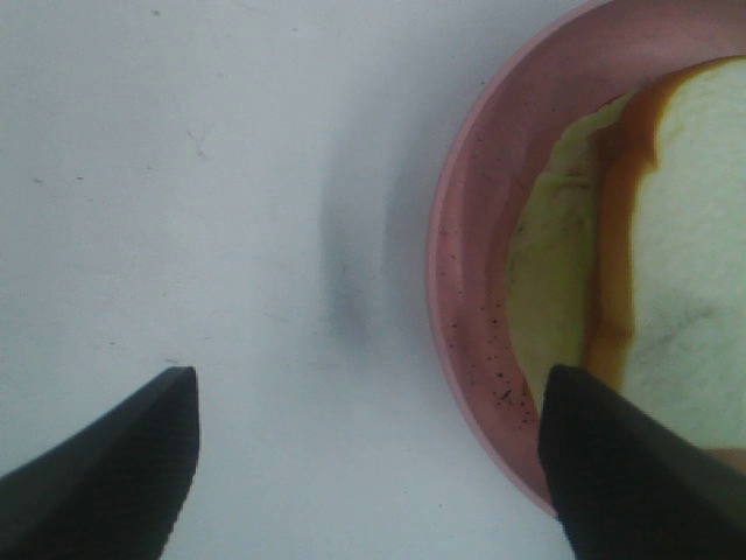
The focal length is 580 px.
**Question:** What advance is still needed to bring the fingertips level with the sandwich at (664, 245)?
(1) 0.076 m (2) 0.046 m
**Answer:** 1

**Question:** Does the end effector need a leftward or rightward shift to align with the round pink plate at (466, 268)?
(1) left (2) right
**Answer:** 2

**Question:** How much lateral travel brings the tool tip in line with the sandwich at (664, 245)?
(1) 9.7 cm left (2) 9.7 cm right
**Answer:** 2

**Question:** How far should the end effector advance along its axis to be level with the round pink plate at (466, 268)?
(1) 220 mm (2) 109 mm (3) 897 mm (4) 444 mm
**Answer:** 2

